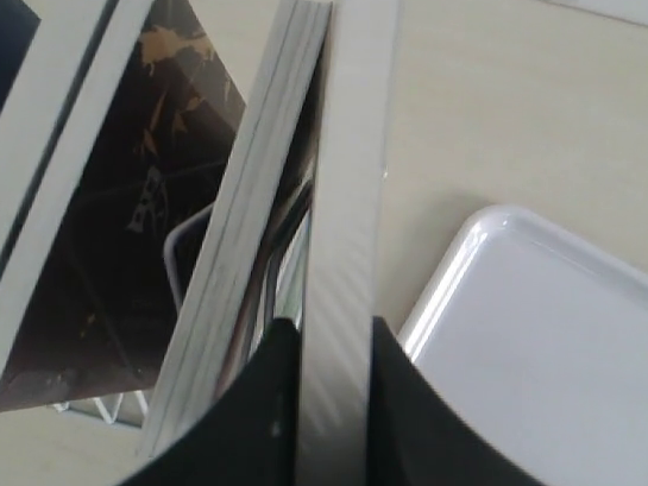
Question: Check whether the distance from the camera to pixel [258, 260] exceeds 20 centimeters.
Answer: no

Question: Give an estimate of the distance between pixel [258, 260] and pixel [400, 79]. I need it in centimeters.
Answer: 27.8 centimeters

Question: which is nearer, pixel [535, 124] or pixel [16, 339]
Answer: pixel [16, 339]

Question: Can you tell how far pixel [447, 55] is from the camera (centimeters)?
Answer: 40.4 centimeters

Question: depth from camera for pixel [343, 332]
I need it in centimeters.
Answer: 8.9 centimeters

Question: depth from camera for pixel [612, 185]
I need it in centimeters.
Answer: 37.9 centimeters

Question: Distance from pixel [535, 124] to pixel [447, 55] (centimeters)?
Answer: 7.7 centimeters

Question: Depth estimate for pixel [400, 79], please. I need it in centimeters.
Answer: 40.3 centimeters

